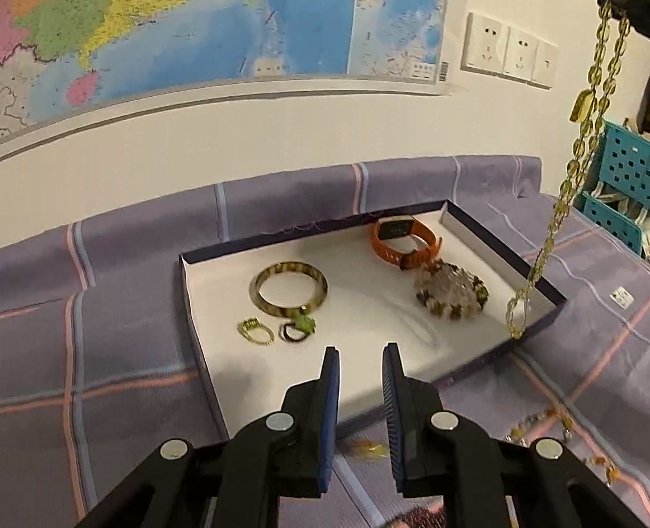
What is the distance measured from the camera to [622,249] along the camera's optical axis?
0.382 meters

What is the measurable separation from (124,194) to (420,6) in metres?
0.400

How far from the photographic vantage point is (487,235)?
33.6 centimetres

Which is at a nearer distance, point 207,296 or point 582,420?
point 582,420

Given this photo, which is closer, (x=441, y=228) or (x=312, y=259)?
(x=312, y=259)

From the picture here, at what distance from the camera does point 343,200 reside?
1.354ft

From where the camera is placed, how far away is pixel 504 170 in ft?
1.710

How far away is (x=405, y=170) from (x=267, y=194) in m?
0.189

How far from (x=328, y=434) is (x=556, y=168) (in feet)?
2.645

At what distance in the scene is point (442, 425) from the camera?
2.80 inches

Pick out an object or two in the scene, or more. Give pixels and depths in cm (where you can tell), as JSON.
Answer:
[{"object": "long yellow bead necklace", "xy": [589, 109]}, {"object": "beaded bracelet", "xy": [450, 296]}, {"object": "tortoiseshell bangle", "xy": [290, 289]}, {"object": "yellow ring", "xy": [255, 331]}, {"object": "amber bead chain", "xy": [553, 424]}, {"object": "orange watch", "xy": [402, 237], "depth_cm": 36.3}]

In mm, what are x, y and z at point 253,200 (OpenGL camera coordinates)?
(-79, 69, -366)

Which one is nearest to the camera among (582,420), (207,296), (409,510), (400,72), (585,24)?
(409,510)

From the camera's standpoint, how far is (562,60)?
0.448m

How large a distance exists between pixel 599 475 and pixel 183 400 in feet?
0.994

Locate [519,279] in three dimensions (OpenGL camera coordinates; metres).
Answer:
(0.194, -0.015, -0.302)

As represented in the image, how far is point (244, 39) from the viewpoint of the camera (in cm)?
27.6

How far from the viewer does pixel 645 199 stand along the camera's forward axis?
1.869 ft
